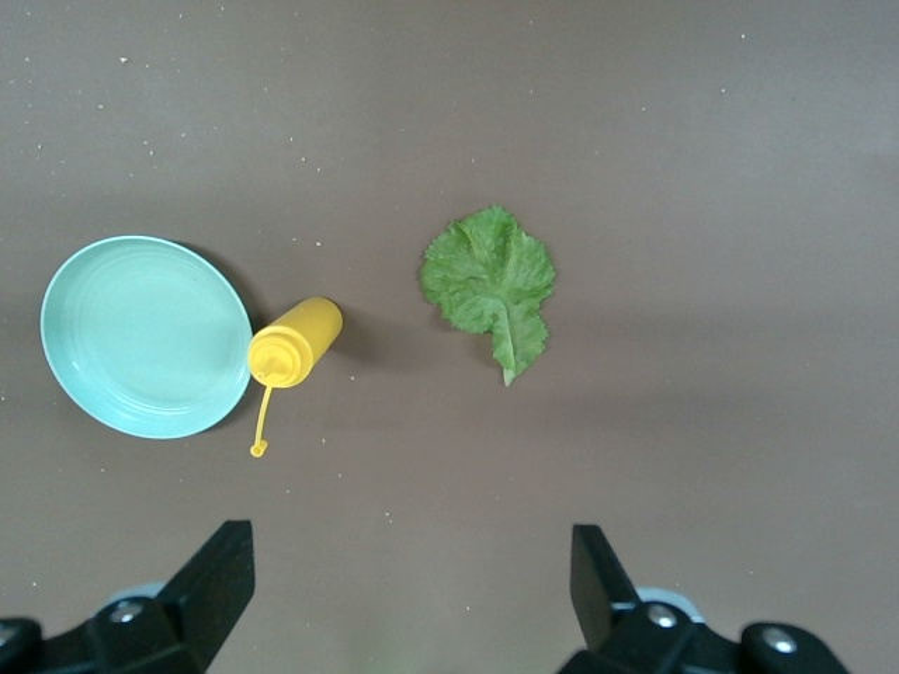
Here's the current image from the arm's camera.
<question>Making a two-panel strip of the green lettuce leaf at (488,273) and the yellow squeeze bottle at (285,350) arranged as they are in the photo, which panel goes on the left, the yellow squeeze bottle at (285,350) or the green lettuce leaf at (488,273)?</question>
<answer>the yellow squeeze bottle</answer>
<question>Printed on a clear overhead transparency and flipped over, which side of the yellow squeeze bottle at (285,350) would the green lettuce leaf at (488,273) show up on, right or left?</question>
<answer>left</answer>
<question>Turning the camera which way, right or left, would succeed in moving the mint-green plate at (145,329) toward the centre of the frame?</question>
<answer>left</answer>
